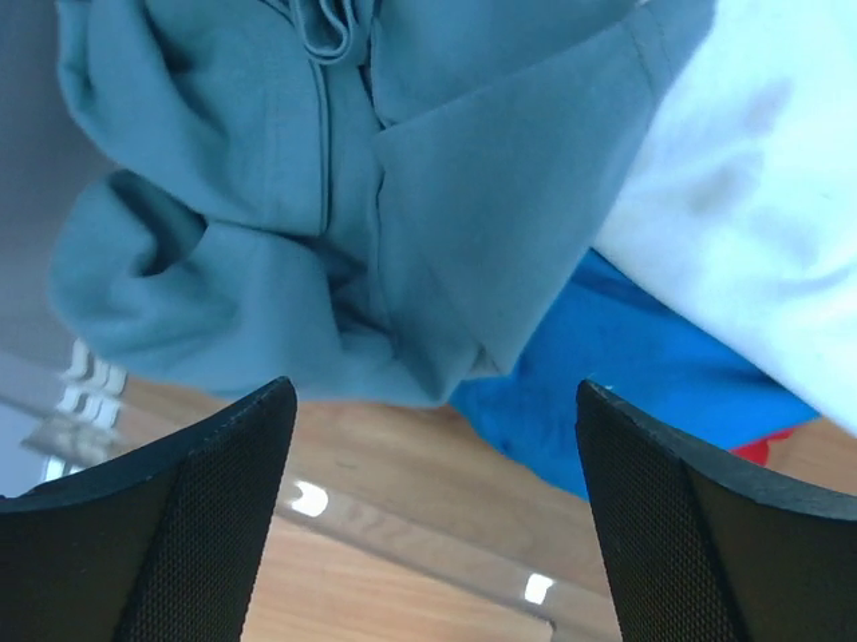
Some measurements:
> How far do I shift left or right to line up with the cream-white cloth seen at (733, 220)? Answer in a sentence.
I need to move sideways to line up with the cream-white cloth seen at (733, 220), and the move is 97mm to the right.
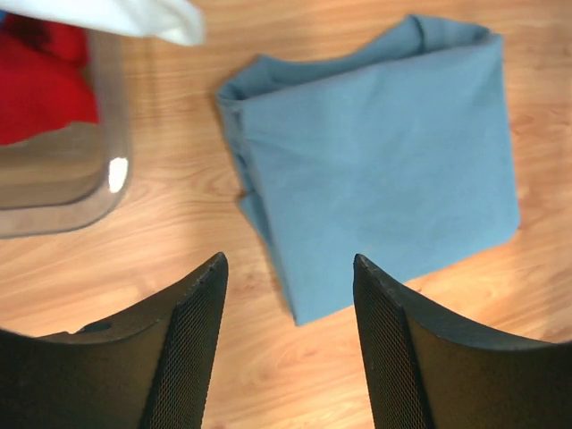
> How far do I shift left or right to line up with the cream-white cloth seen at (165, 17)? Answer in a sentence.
I need to move sideways to line up with the cream-white cloth seen at (165, 17), and the move is 70mm to the left.
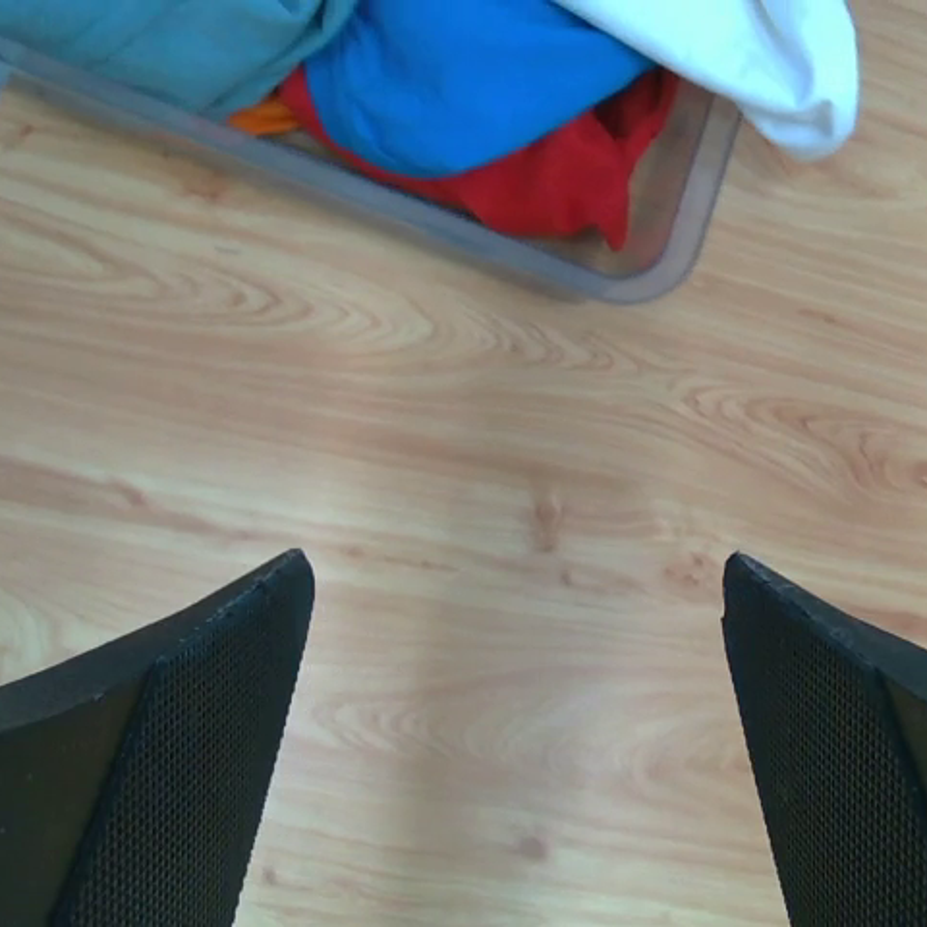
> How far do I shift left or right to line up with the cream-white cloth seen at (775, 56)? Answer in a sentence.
I need to move sideways to line up with the cream-white cloth seen at (775, 56), and the move is 116mm to the right.
